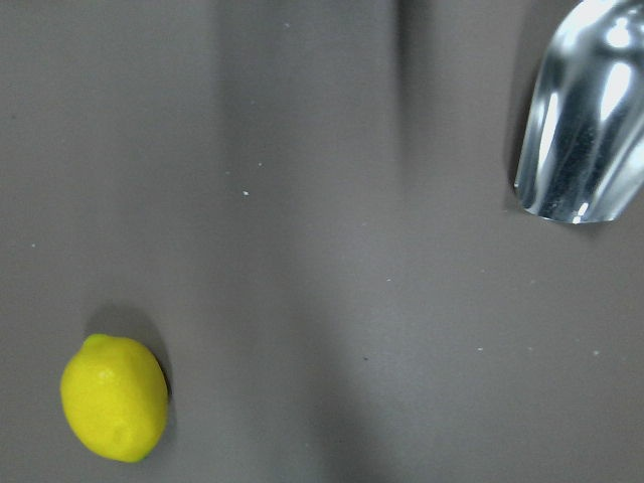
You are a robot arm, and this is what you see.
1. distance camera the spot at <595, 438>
about 33.5 centimeters
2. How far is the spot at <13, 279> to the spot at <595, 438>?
about 44.4 centimeters
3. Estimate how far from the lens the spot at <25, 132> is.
about 33.2 centimeters
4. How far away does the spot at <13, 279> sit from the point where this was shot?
about 34.8 centimeters
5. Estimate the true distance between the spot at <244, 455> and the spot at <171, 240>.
about 17.1 centimeters
